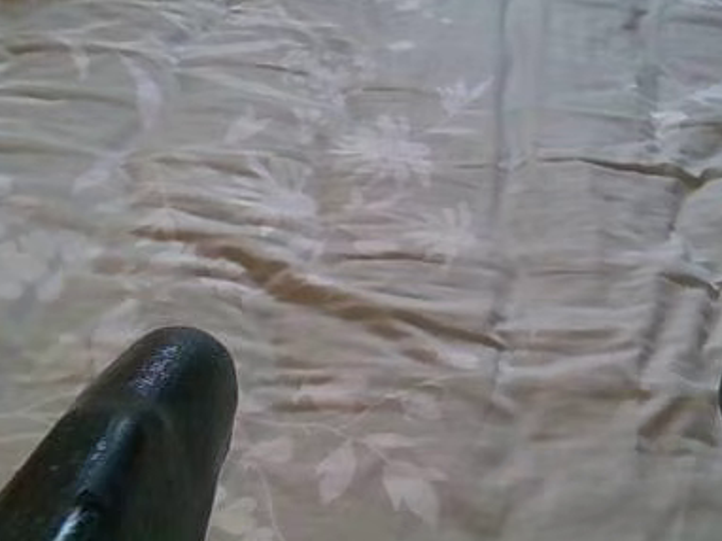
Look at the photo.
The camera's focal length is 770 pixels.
(1) Find the real distance, not the image one, between the spot at pixel (571, 335) and the spot at pixel (564, 411). I need it in cm.
Solution: 6.2 cm.
(2) How far is the spot at pixel (571, 335) from me, looking through this camera in cm?
Solution: 48.2 cm.
(3) Please tell me the depth of the spot at pixel (454, 243) as seen from the camera. I need it in cm.
Solution: 54.4 cm.
